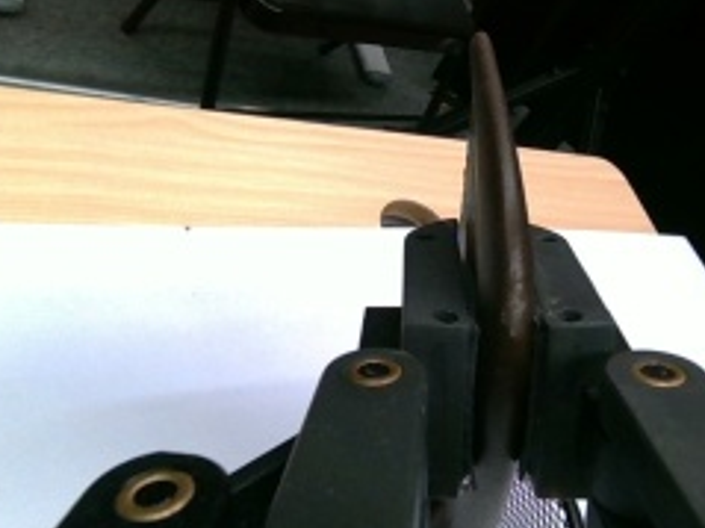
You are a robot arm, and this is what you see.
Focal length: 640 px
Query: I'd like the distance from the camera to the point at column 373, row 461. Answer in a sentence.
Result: Looking through the camera, the point at column 373, row 461 is about 0.060 m away.
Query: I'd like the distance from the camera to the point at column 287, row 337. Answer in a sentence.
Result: Looking through the camera, the point at column 287, row 337 is about 0.305 m away.
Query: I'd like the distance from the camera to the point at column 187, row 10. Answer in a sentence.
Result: Looking through the camera, the point at column 187, row 10 is about 1.424 m away.
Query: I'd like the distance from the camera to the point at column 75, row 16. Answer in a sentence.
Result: Looking through the camera, the point at column 75, row 16 is about 1.290 m away.
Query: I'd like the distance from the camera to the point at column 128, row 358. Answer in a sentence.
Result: Looking through the camera, the point at column 128, row 358 is about 0.272 m away.
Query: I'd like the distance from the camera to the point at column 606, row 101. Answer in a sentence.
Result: Looking through the camera, the point at column 606, row 101 is about 1.338 m away.
